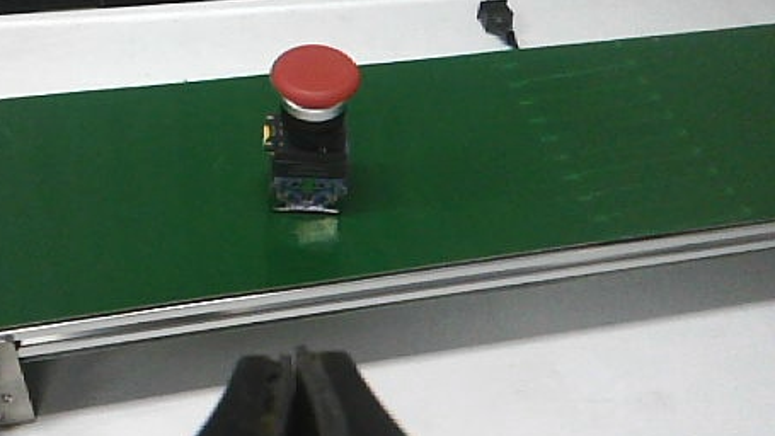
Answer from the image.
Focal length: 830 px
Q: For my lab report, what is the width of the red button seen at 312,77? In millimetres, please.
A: 37 millimetres
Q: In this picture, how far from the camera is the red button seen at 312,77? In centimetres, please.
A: 35.0 centimetres
